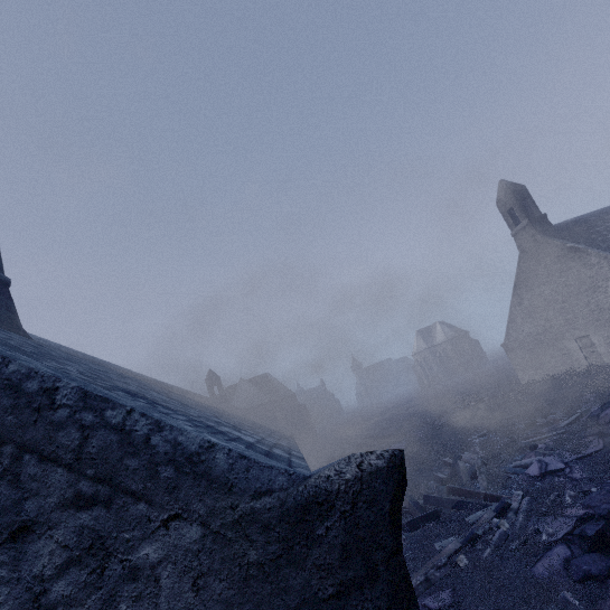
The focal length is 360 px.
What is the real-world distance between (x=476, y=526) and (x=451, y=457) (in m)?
7.80

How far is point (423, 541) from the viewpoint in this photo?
22.3 ft

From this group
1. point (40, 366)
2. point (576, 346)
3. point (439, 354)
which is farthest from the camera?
point (439, 354)

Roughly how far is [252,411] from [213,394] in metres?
8.01

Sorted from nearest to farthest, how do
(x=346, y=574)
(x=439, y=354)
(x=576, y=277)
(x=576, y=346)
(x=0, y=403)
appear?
(x=346, y=574)
(x=0, y=403)
(x=576, y=277)
(x=576, y=346)
(x=439, y=354)

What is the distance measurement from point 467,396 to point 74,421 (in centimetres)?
3340

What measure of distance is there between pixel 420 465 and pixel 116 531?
51.5 feet

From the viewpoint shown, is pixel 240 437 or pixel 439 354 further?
pixel 439 354

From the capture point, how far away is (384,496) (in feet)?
5.01

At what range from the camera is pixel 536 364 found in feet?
80.3

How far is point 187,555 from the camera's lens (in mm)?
1450

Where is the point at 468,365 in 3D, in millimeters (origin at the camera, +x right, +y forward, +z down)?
(32981, 69966, 12417)

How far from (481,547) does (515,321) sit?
2291cm

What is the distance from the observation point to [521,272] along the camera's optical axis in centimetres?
2364

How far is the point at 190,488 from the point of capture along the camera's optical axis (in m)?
1.54

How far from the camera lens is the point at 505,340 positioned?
26764 mm

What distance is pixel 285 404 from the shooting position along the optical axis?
51.9 meters

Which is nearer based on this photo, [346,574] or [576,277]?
[346,574]

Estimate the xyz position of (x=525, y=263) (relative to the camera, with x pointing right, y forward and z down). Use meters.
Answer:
(14.55, 23.09, -2.63)

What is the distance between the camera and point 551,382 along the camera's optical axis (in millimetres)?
21953

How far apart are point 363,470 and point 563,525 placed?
264 inches

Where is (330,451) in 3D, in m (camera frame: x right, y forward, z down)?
(2.43, 32.06, 13.56)

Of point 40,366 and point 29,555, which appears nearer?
point 29,555
